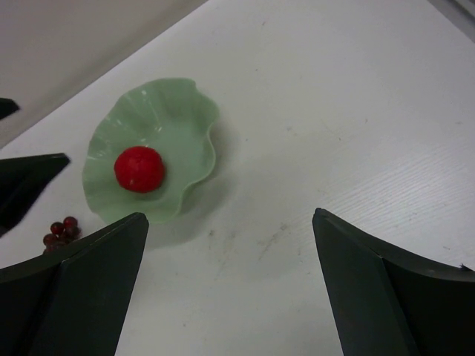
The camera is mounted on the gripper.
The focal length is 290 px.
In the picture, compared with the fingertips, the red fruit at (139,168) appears higher.
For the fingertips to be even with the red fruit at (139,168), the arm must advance 18.6 cm.
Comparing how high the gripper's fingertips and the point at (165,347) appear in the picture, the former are higher.
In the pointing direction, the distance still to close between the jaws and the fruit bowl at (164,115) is 29.5 cm.
